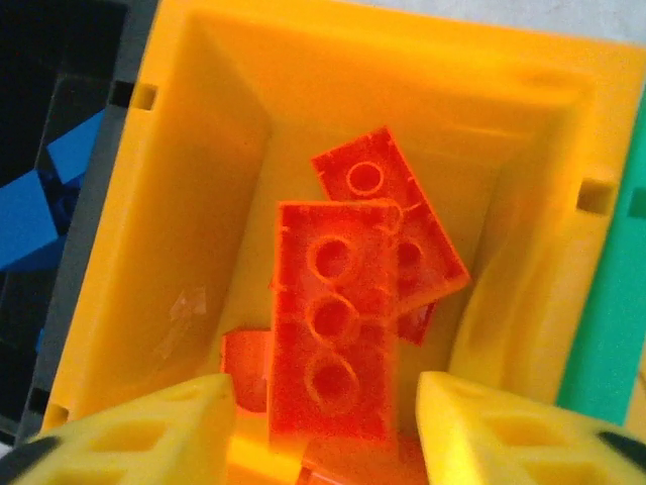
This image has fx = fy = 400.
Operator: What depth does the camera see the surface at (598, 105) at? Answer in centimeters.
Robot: The camera is 8.6 centimeters from the surface at (598, 105).
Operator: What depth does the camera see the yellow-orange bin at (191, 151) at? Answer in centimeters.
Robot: Around 12.1 centimeters.
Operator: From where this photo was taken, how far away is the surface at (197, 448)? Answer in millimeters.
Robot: It's 68 millimeters away.
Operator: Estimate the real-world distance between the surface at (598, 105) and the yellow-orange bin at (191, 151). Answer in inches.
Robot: They're about 4.2 inches apart.
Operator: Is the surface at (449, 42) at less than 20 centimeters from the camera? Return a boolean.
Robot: true
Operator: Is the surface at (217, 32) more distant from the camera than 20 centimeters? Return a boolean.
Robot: false
